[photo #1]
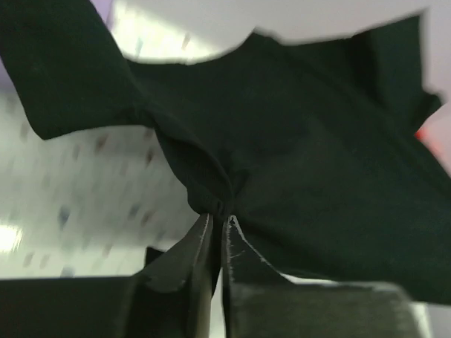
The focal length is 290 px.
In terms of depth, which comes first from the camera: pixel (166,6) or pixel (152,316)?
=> pixel (152,316)
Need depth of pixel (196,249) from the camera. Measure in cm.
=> around 9.4 cm
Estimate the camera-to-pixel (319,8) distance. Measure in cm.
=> around 55.2 cm
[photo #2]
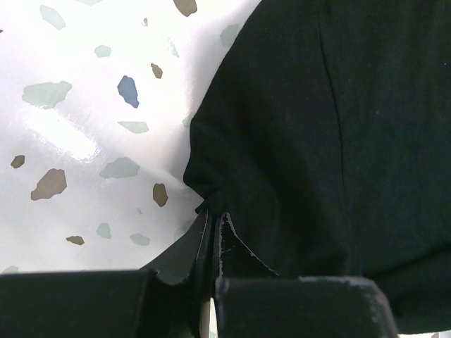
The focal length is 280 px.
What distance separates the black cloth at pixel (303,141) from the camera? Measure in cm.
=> around 16.6 cm
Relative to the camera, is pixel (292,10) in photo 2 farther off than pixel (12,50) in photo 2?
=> yes
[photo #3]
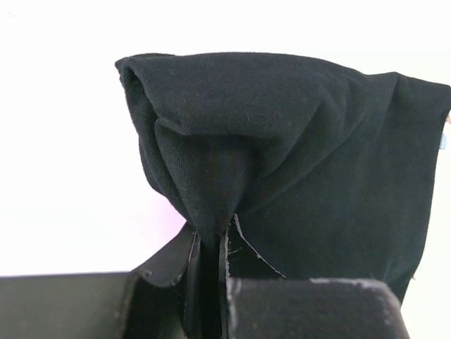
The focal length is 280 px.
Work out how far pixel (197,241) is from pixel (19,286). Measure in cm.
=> around 6.9 cm
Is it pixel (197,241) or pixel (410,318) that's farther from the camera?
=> pixel (410,318)
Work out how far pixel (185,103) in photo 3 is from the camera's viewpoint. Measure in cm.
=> around 9.6 cm
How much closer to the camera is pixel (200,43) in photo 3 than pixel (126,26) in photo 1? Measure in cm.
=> 22.9 cm
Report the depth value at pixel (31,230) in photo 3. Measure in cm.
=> around 26.1 cm
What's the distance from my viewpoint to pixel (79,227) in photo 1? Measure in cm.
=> around 39.3 cm
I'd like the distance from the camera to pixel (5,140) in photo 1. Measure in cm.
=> around 38.6 cm
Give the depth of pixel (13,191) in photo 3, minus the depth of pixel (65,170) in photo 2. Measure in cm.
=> 11.5 cm
